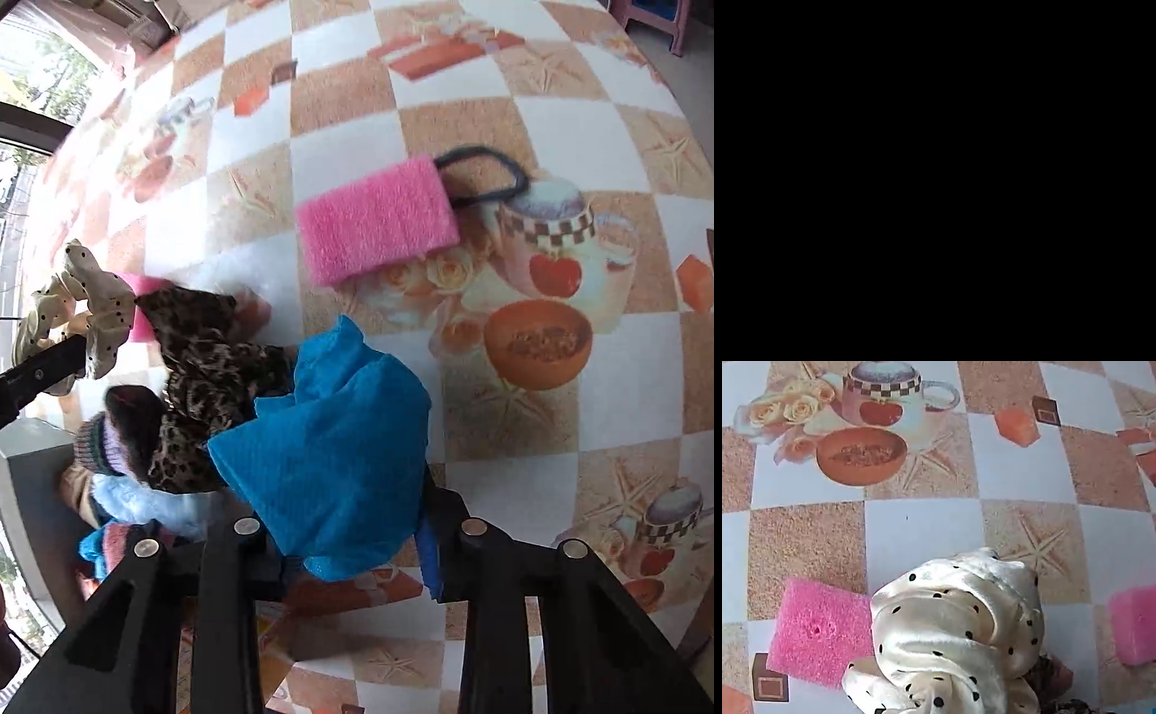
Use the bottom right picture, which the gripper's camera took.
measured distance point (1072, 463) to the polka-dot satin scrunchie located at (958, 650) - 19.0 centimetres
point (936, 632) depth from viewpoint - 9.2 centimetres
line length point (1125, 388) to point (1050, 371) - 7.4 centimetres
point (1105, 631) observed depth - 20.7 centimetres
